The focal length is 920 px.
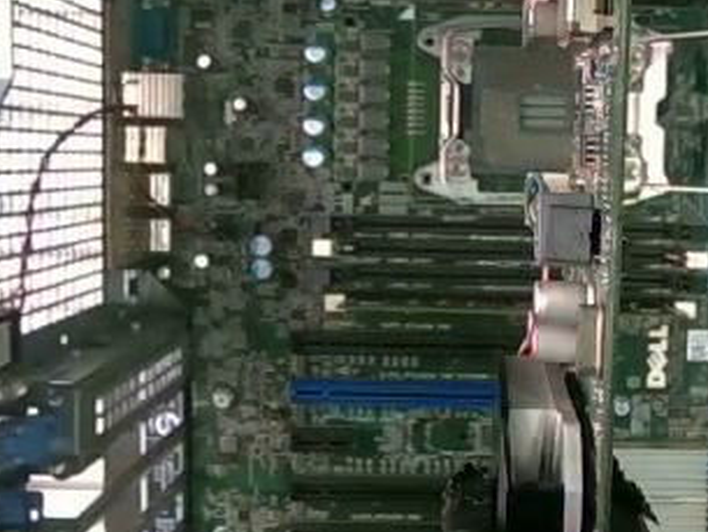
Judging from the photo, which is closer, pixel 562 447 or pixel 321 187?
pixel 562 447

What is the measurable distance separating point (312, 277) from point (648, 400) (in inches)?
5.80

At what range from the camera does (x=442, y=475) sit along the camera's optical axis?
0.383m

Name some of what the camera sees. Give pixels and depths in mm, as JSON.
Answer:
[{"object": "gpu", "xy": [567, 423], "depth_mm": 126}]

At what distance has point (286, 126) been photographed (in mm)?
376

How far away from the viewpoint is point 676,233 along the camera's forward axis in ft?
1.168

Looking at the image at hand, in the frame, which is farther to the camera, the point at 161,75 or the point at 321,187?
the point at 321,187

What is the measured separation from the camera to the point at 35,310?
0.991ft

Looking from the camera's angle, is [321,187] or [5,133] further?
[321,187]

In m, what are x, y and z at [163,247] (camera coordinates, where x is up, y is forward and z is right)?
(0.008, 0.374, -0.073)

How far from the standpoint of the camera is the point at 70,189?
32.1 centimetres

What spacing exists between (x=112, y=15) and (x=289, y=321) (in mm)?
136

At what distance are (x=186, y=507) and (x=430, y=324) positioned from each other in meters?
0.128

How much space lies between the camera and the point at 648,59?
1.130 ft

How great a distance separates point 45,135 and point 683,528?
11.12 inches

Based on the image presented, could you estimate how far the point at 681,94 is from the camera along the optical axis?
34.9 cm

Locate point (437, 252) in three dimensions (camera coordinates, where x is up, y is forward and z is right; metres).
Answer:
(0.006, 0.371, 0.034)

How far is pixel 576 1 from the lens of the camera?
128 millimetres
